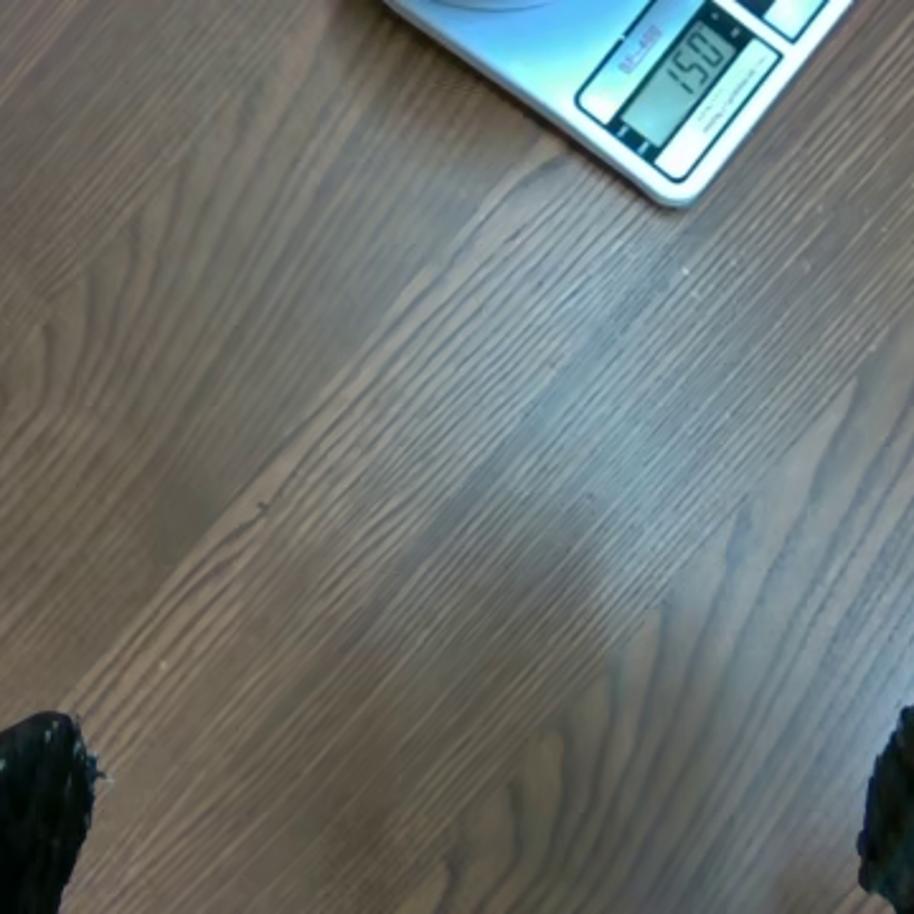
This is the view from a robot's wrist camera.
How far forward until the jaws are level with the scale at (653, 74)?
~11.5 inches
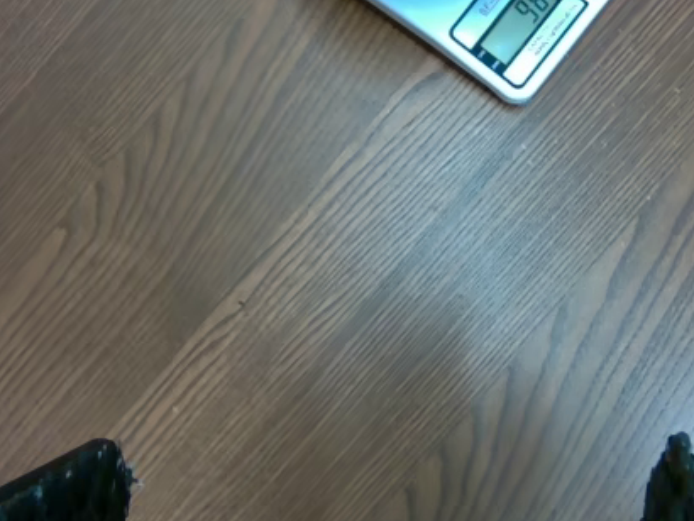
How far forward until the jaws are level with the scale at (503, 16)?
~11.5 inches
